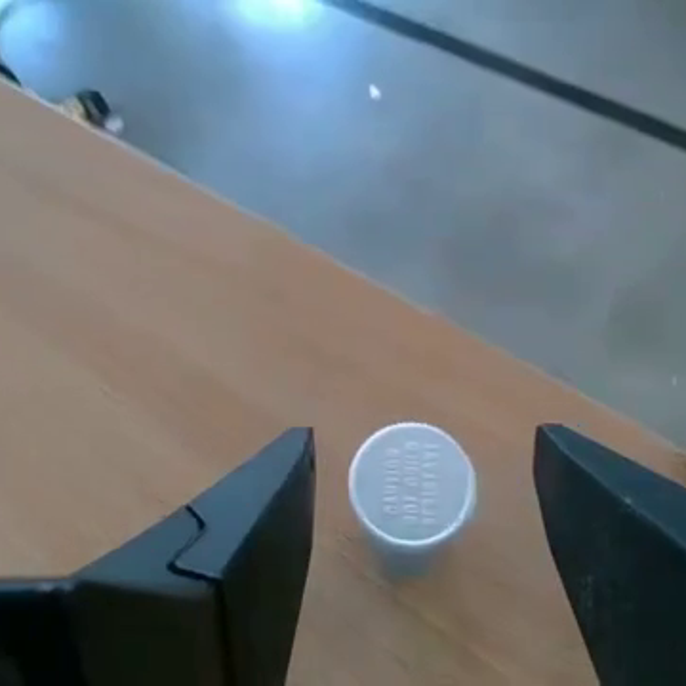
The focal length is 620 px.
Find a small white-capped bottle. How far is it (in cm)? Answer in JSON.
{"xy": [412, 484], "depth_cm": 13.0}
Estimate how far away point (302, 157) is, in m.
1.601
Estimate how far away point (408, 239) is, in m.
1.470
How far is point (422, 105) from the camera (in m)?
1.685
